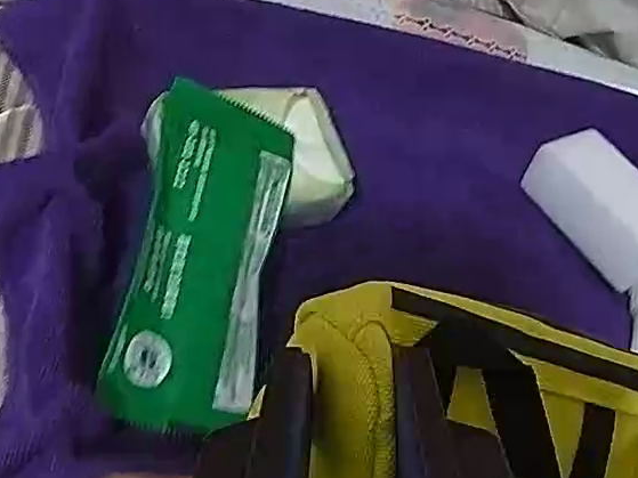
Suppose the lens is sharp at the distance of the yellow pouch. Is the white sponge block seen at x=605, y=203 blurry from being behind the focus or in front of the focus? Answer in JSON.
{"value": "behind the focus"}
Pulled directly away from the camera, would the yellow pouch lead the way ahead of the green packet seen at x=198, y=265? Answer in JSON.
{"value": "no"}
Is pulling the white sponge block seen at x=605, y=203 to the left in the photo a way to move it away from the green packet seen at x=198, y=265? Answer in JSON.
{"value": "no"}
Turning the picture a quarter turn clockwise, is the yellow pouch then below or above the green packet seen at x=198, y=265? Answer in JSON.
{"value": "below"}
